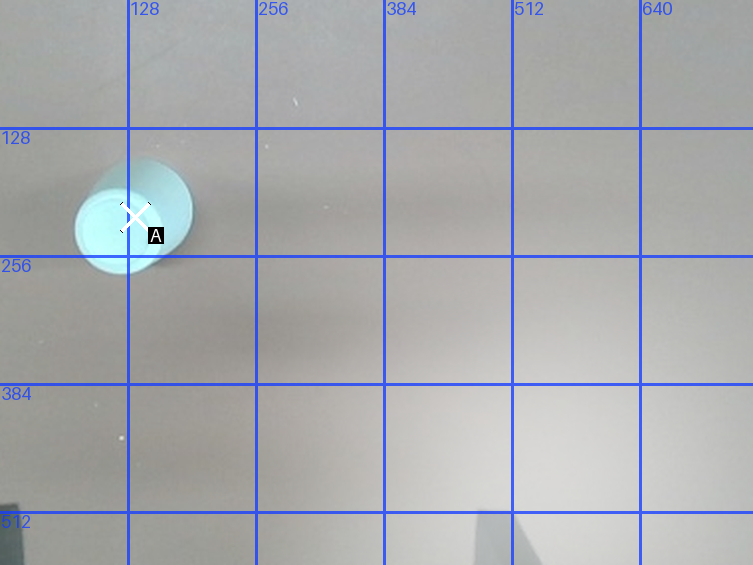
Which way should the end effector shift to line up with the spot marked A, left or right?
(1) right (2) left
2
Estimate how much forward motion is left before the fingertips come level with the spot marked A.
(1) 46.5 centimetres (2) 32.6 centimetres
2
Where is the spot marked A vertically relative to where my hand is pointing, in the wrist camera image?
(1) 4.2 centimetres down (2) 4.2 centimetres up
2
